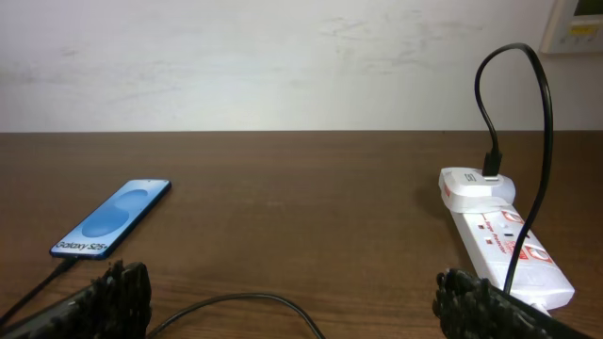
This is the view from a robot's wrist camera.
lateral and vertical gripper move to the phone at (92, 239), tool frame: left by 0.248 metres, down by 0.157 metres
